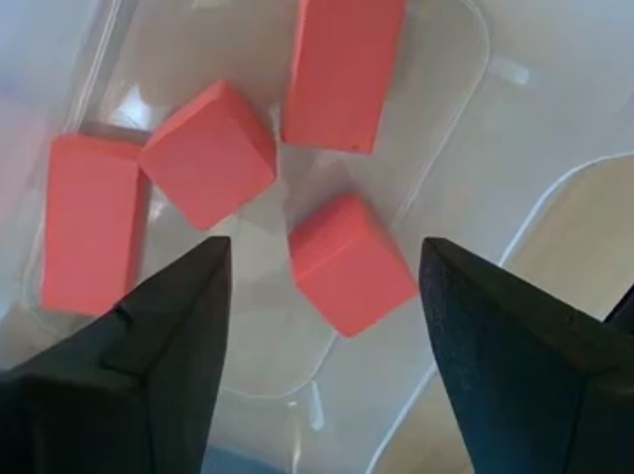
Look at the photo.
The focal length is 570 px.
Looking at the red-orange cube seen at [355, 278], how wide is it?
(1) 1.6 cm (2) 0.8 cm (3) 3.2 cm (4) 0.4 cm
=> 3
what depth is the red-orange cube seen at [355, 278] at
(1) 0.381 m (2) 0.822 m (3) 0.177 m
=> 3
